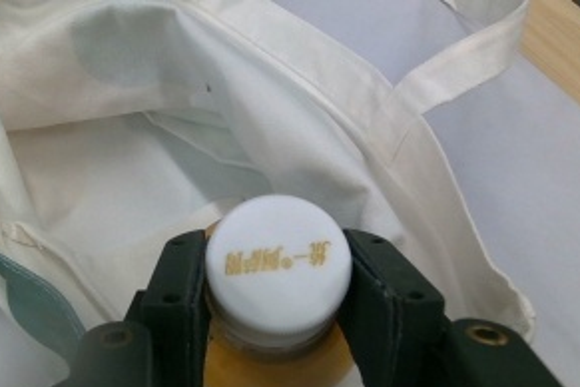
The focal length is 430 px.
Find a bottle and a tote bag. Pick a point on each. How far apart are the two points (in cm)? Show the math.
Bottle: at (278, 252), depth ≈ 9.0 cm
Tote bag: at (90, 112), depth ≈ 24.3 cm
Gap in the image plane ≈ 11.6 cm
Depth gap = 24.3 − 9.0 = 15.3 cm
Total distance = √(gap in the image plane² + depth gap²) = √(11.6² + 15.3²) = 19.2 cm
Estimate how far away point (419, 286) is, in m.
0.078
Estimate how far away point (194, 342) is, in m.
0.077
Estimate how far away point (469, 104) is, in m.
0.294
